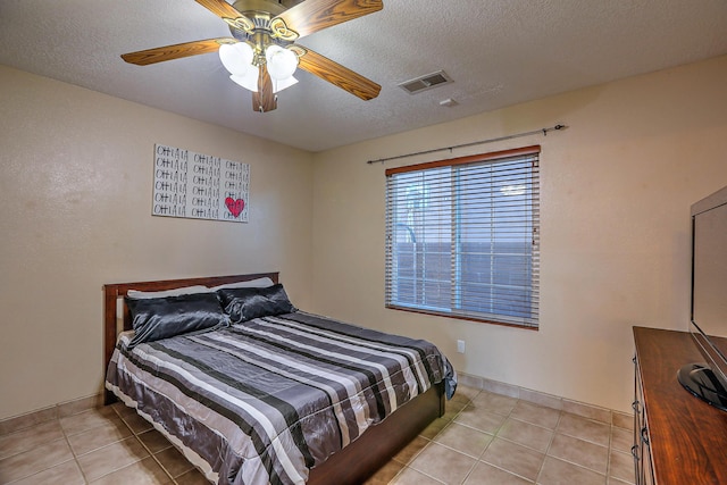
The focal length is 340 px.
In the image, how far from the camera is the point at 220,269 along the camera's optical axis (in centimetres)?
348

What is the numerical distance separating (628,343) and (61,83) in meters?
4.54

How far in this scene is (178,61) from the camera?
86.9 inches

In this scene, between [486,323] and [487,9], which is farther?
[486,323]

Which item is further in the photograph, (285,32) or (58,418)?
(58,418)

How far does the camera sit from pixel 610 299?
8.07 ft

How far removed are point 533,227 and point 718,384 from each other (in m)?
1.68

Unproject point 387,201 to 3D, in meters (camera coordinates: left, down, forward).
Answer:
(-0.27, -0.45, 3.72)

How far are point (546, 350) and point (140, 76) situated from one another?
3720 millimetres

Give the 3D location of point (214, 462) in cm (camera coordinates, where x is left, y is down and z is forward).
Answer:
(68, 100, 152)

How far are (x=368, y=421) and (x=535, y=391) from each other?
1693 mm

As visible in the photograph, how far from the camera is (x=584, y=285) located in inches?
101

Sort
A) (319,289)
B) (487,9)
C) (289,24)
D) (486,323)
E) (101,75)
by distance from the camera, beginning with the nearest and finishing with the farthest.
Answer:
(289,24)
(487,9)
(101,75)
(486,323)
(319,289)

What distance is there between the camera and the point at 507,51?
2.08 meters

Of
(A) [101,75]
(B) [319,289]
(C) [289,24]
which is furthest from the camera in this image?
(B) [319,289]

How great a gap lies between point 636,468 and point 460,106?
8.66ft

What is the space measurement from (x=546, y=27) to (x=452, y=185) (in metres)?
1.55

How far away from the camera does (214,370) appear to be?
6.54 ft

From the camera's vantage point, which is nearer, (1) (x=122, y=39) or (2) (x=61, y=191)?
(1) (x=122, y=39)

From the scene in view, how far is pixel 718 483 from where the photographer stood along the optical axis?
2.56ft

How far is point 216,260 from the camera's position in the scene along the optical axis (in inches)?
136

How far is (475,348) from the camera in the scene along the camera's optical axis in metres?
3.08

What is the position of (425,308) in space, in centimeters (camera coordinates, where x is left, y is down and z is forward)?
(-64, 68, 346)
